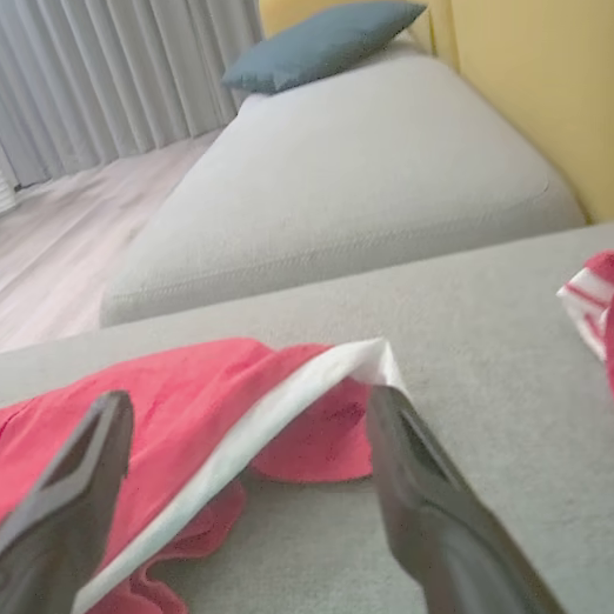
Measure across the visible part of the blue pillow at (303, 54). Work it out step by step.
Actual size ≈ 51.4 cm
Edge pixels: (238, 88), (408, 2)
Size in pixels = √((408 - 238)² + (88 - 2)²) = 191 px
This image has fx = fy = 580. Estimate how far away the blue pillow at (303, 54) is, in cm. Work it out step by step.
Depth = focal length × actual size / size in pixels = 580 × 51.4 / 191 = 156.1 cm
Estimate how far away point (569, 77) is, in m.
0.587
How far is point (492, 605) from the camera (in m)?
0.067
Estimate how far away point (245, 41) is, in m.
3.398
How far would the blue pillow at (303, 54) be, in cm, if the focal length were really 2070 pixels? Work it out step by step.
Depth = focal length × actual size / size in pixels = 2070 × 51.4 / 191 = 557.1 cm
